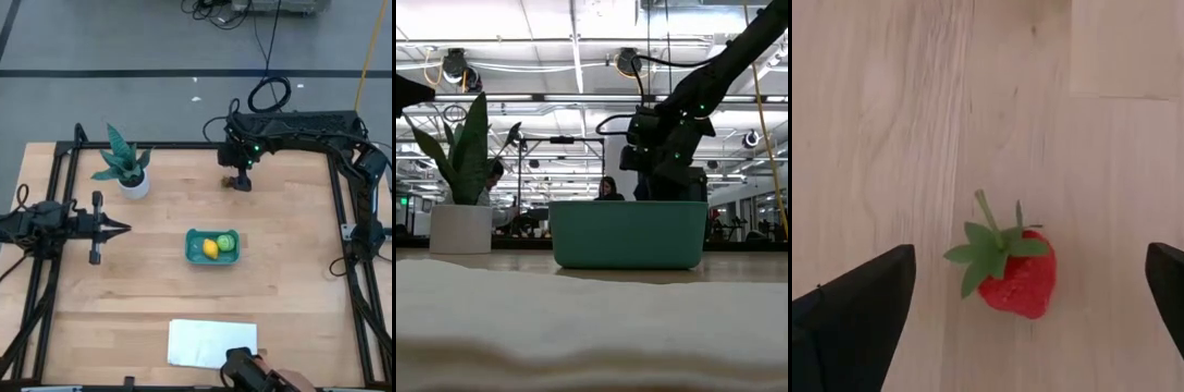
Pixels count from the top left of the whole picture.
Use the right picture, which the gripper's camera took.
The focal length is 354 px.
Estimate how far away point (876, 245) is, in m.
0.152
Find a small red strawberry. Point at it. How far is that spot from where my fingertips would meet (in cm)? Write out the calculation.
Where the fingertips would meet: pixel (1030, 257), depth ≈ 10.9 cm
Small red strawberry: pixel (1017, 277), depth ≈ 11.7 cm
Forward = object depth - fingertip depth = 11.7 - 10.9 = 0.8 cm
Right of the fingertips ≈ -0.3 cm
Down from the fingertips ≈ 0.8 cm
Total distance = √(forward² + right² + down²) = √(0.8² + (-0.3)² + 0.8²) = 1.2 cm
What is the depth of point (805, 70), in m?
0.164
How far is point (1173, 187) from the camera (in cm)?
14.7
